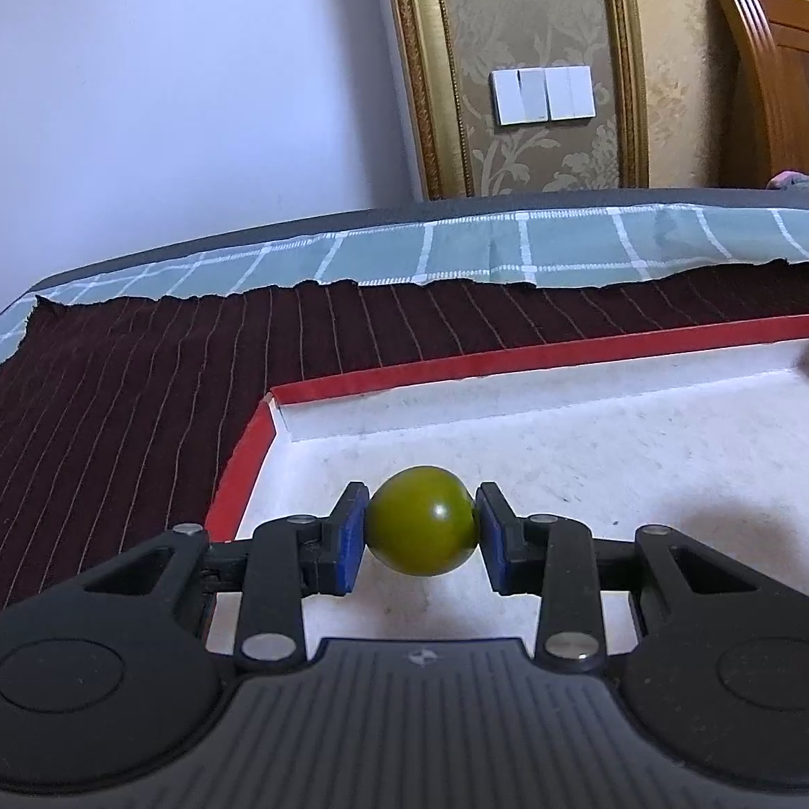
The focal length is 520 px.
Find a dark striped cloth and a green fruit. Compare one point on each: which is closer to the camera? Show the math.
Dark striped cloth: pixel (102, 436), depth ≈ 29.4 cm
Green fruit: pixel (420, 523), depth ≈ 12.8 cm
Compare the depths: 12.8 < 29.4
Closer: green fruit
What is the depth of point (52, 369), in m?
0.38
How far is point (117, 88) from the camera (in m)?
0.67
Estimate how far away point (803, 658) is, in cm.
4.6
